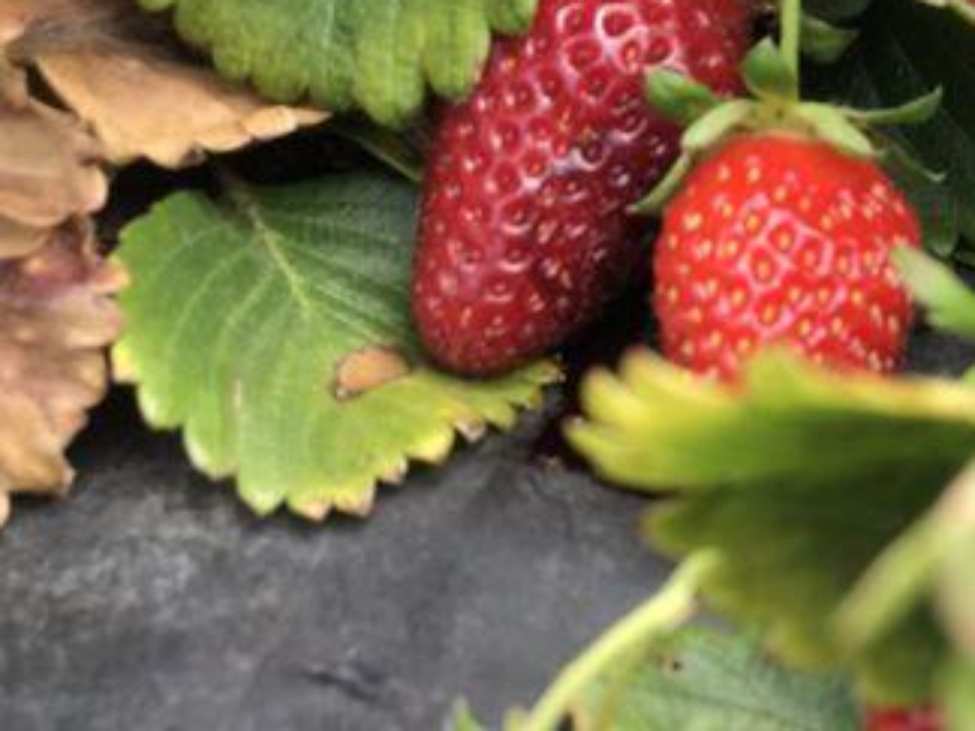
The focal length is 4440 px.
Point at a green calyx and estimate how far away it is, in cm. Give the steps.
Position in the image: (762, 115)
Edges: (663, 115), (940, 103)
Apparent size = √((940 − 663)² + (115 − 103)²) = 277 px
Real size ≈ 2.9 cm
Depth = focal length × real size / apparent size = 4440 × 2.9 / 277 = 46.5 cm
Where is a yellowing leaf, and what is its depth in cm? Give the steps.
Position in the image: (296, 344)
Edges: (124, 233), (452, 446)
Apparent size = √((452 − 124)² + (446 − 233)²) = 391 px
Real size ≈ 4.2 cm
Depth = focal length × real size / apparent size = 4440 × 4.2 / 391 = 47.7 cm
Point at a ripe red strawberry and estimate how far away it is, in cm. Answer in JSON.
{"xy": [570, 142], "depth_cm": 47.8}
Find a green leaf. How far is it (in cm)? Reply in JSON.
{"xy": [789, 479], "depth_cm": 37.9}
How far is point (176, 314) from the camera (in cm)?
47.8
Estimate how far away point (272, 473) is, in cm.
46.7
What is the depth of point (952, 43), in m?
0.50
